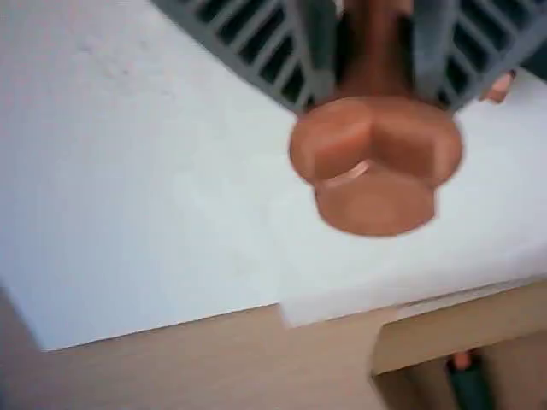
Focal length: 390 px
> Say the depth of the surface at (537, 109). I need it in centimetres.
33.2 cm
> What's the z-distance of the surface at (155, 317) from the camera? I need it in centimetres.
31.7 cm
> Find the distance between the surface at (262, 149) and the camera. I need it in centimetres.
38.5 cm
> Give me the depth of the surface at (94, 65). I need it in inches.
14.5 in
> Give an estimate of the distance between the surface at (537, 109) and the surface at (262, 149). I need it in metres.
0.242 m
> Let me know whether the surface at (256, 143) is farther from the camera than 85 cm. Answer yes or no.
no
